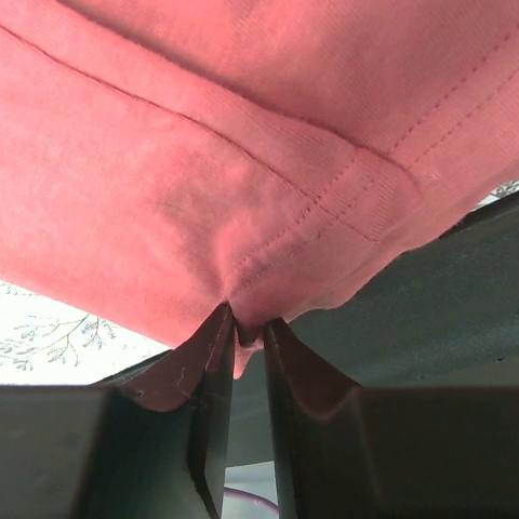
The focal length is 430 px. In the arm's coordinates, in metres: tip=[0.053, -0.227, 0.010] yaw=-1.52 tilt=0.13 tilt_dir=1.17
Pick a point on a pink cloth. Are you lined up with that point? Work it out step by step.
Pink cloth: pixel (142, 161)
Where the gripper would land: (246, 314)
Offset right in the image ≈ -0.027 m
Offset up in the image ≈ 0.060 m
Image right, in the arm's axes = (cos(yaw), sin(yaw)) = (cos(-1.52), sin(-1.52)) = (0.051, -0.999)
Image up, in the arm's axes = (-sin(yaw), cos(yaw)) = (0.999, 0.051)
Move = offset right · image right + offset up · image up = -0.027 · (0.051, -0.999) + 0.060 · (0.999, 0.051) = (0.059, 0.030) m
Target = tip + move = (0.053, -0.227) + (0.059, 0.030) = (0.112, -0.197) m
Distance to move = √(0.059² + 0.030²) = 0.066 m
Lined up (within 0.02 m)? 0.066 ≥ 0.02, so no
